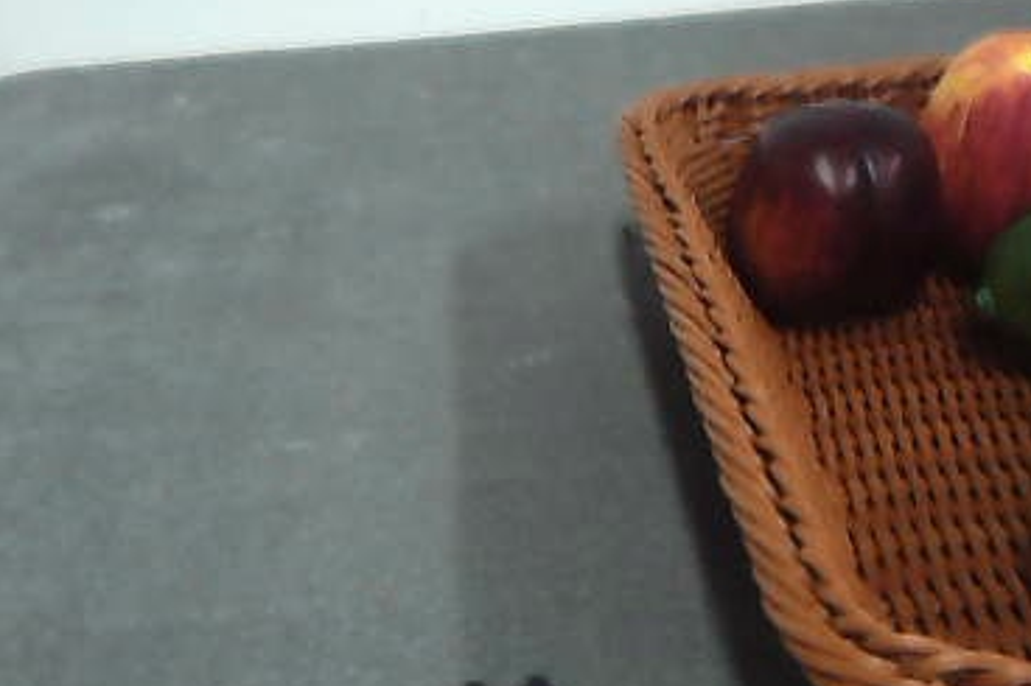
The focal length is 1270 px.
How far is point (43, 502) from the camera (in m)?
0.355
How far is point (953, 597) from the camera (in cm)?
28.4
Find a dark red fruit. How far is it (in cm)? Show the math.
Location: (833, 231)
Endpoints: (834, 102), (834, 317)
Span in the image = 317 - 102 = 215 px
Actual span ≈ 6.2 cm
Depth = focal length · actual span / span in the image = 1270 · 6.2 / 215 = 36.6 cm
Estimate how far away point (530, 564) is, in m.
0.319
